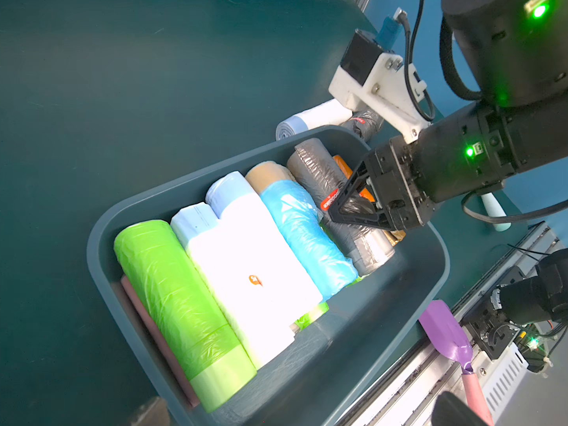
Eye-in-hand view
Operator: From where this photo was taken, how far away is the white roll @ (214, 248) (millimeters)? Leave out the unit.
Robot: 226
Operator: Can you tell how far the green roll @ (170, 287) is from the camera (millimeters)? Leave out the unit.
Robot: 198
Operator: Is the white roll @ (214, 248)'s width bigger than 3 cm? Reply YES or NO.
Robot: YES.
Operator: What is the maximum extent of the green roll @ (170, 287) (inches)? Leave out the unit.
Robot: 5.6
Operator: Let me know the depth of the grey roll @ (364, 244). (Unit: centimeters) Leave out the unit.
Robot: 26.9
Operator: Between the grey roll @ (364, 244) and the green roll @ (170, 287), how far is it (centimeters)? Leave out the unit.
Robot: 18.0
